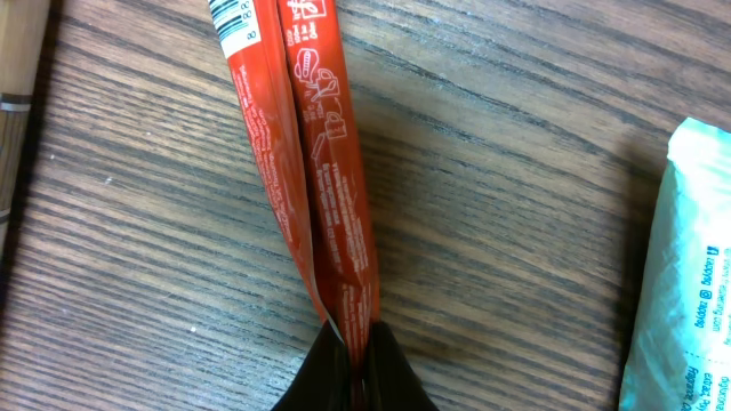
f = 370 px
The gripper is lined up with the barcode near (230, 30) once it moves 2.9cm to the left and 7.2cm up.
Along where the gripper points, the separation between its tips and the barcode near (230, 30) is 1.7cm.
